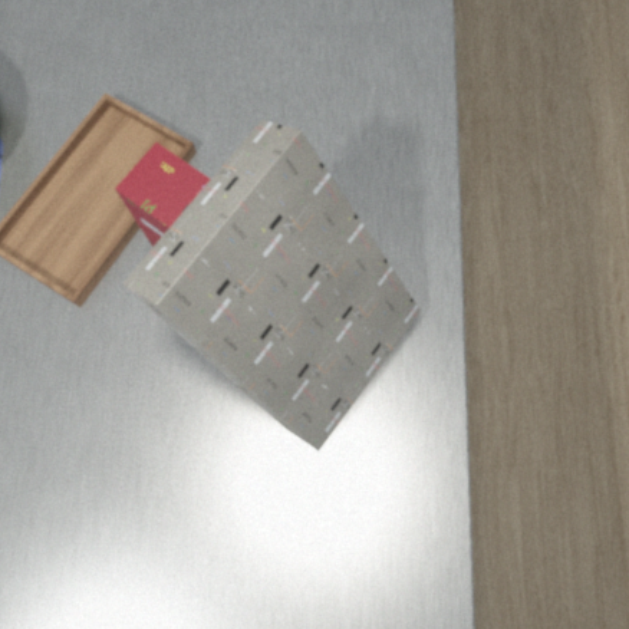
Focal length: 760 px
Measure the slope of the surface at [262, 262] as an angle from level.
58 deg
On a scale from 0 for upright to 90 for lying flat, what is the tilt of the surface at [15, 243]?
90 deg
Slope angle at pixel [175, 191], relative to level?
0 deg
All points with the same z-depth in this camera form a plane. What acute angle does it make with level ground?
16 deg
